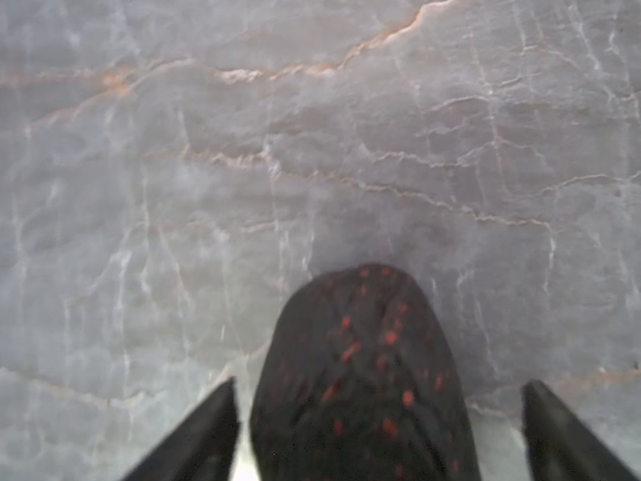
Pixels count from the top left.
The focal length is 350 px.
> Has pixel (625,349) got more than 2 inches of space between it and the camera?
Yes.
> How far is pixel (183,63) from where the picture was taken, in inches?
It's roughly 4.8 inches from the lens.
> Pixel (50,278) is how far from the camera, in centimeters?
Its depth is about 13.6 centimeters.
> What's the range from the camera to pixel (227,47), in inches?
Pixel (227,47) sits about 4.7 inches away.
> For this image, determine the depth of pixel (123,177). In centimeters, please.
Roughly 12.9 centimeters from the viewpoint.
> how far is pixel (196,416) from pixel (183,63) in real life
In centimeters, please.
Around 10.1 centimeters, point to point.
